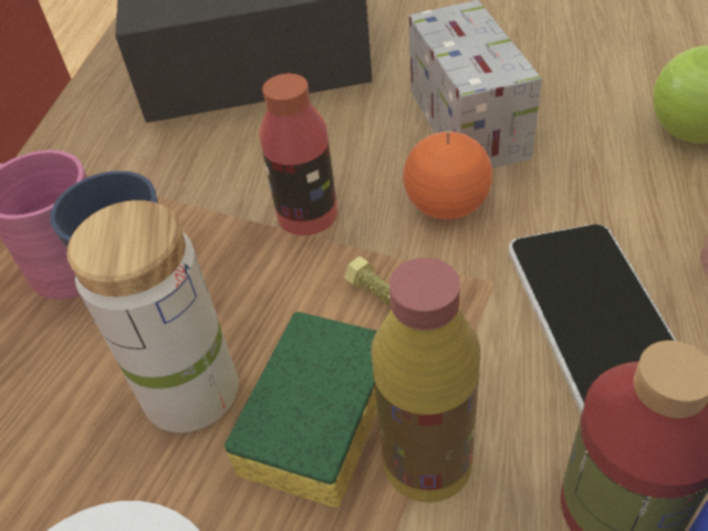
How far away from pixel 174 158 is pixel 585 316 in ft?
1.203

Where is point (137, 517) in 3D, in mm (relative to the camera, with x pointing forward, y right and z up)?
(369, -108, -125)

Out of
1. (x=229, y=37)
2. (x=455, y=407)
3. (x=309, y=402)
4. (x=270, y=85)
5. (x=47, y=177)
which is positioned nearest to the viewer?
(x=455, y=407)

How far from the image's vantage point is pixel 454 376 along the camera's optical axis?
331 mm

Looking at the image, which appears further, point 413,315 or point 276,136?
point 276,136

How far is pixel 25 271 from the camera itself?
1.718 feet

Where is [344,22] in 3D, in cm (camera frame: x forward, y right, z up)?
(64.4, -0.8, 21.1)

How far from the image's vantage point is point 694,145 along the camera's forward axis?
596 mm

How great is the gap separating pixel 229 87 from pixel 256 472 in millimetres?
378

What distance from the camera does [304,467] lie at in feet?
1.296

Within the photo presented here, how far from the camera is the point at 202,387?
0.425m

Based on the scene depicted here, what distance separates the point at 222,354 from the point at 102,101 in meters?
0.382

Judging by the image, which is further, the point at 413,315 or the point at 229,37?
the point at 229,37

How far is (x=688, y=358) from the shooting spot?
0.310 meters

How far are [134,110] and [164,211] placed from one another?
355 millimetres

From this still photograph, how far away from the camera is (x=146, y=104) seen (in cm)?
66.4

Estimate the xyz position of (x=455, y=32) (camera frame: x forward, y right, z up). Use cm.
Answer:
(59.6, 8.1, 18.7)

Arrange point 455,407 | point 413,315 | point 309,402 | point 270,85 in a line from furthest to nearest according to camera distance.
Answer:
point 270,85 > point 309,402 > point 455,407 > point 413,315

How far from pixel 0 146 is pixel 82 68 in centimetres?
37.8

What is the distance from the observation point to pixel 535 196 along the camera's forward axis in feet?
1.874

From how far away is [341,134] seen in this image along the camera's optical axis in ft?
2.112

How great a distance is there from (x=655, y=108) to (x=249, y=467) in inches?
16.55

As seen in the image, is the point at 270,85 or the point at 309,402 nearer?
the point at 309,402
